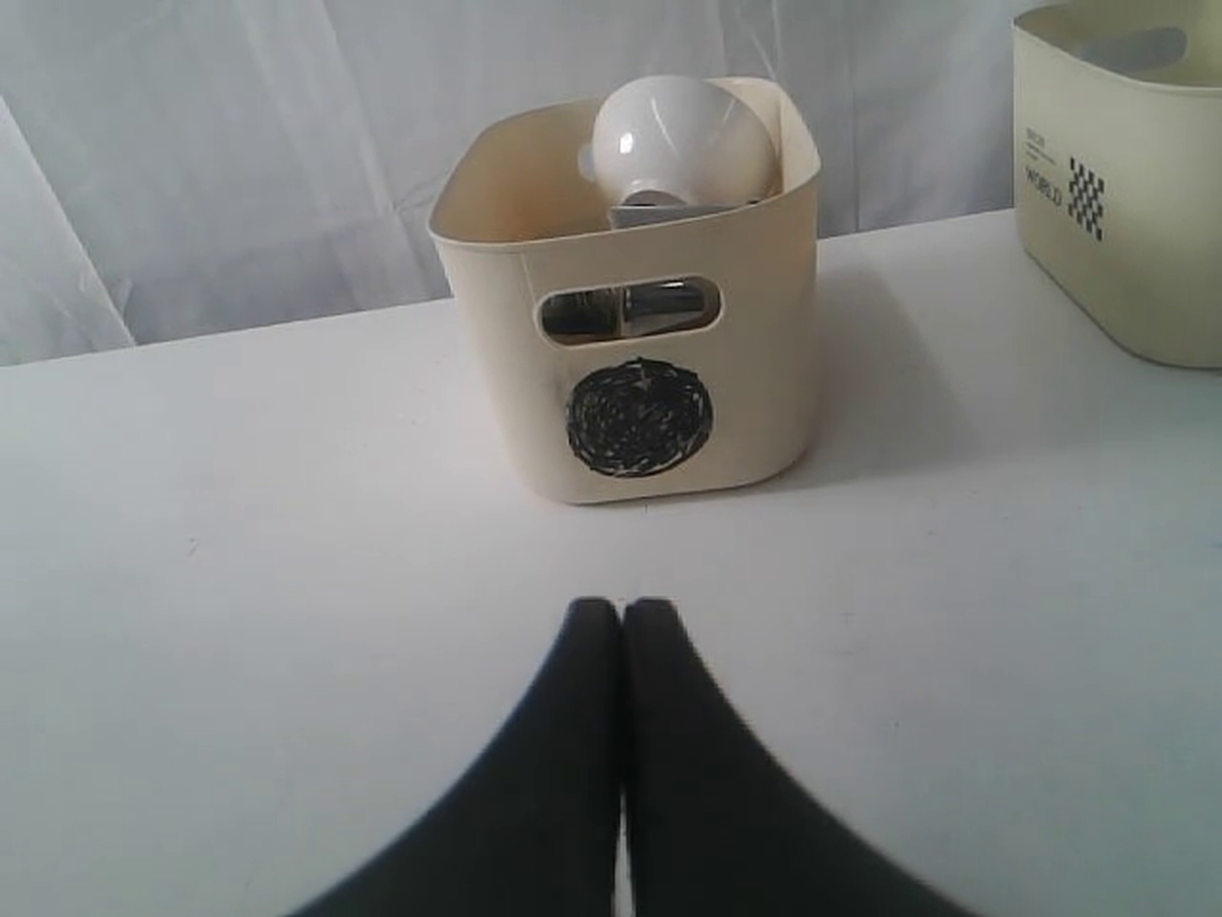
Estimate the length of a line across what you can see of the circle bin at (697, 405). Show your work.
Real size: about 15.4 cm
Edges: (465, 322), (814, 269)
Size in pixels = sqrt((814 - 465)^2 + (322 - 269)^2) = 353 px
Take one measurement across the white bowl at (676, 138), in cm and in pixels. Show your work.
Real size: about 10.2 cm
Edges: (592, 141), (770, 141)
Size in pixels = 770 - 592 = 178 px
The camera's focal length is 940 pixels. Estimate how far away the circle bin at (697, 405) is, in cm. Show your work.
Depth = focal length * real size / size in pixels = 940 * 15.4 / 353 = 41.0 cm
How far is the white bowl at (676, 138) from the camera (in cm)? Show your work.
Depth = focal length * real size / size in pixels = 940 * 10.2 / 178 = 53.9 cm
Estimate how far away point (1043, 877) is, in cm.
26.8
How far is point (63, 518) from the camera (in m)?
0.539
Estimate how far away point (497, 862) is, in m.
0.065
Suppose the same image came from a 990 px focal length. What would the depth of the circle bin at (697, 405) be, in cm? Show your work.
Depth = focal length * real size / size in pixels = 990 * 15.4 / 353 = 43.2 cm
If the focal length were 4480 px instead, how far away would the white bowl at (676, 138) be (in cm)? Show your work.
Depth = focal length * real size / size in pixels = 4480 * 10.2 / 178 = 256.7 cm
